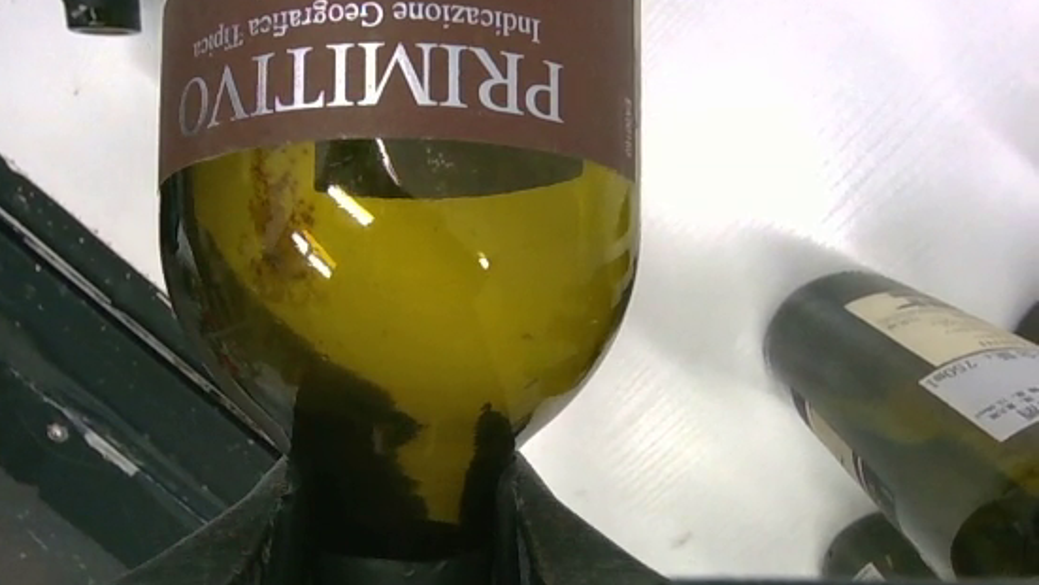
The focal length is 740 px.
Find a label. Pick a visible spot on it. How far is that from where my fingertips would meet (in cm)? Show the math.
Where the fingertips would meet: at (410, 451), depth ≈ 14.9 cm
Label: at (400, 17), depth ≈ 8.3 cm
Forward = object depth − fingertip depth = 8.3 − 14.9 = -6.6 cm
Right of the fingertips ≈ 0.2 cm
Down from the fingertips ≈ -5.7 cm
Total distance = √(forward² + right² + down²) = √((-6.6)² + 0.2² + (-5.7)²) = 8.7 cm
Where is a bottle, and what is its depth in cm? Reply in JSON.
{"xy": [915, 391], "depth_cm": 23.7}
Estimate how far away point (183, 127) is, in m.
0.095
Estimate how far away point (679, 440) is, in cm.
39.0
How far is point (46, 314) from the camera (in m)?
0.410
